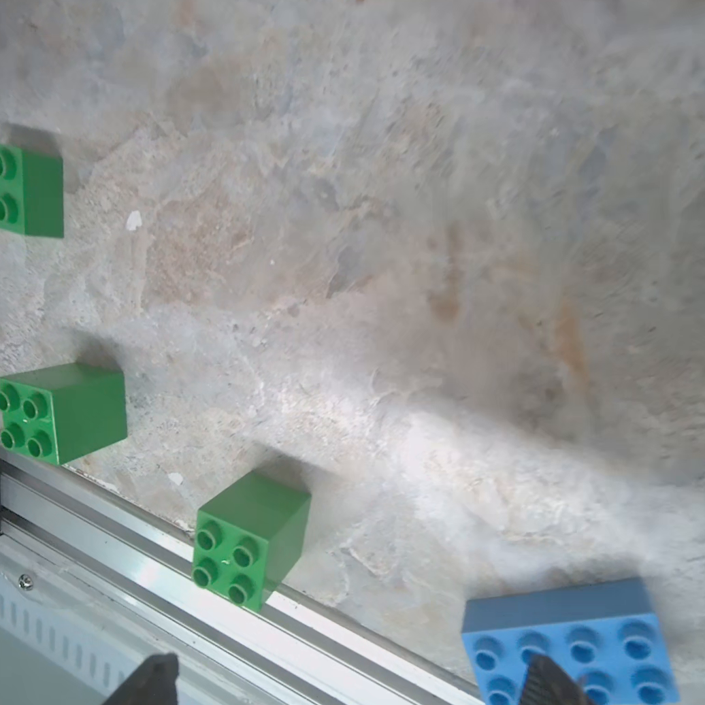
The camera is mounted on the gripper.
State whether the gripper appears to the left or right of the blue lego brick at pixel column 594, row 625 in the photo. left
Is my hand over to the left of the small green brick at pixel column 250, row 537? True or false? false
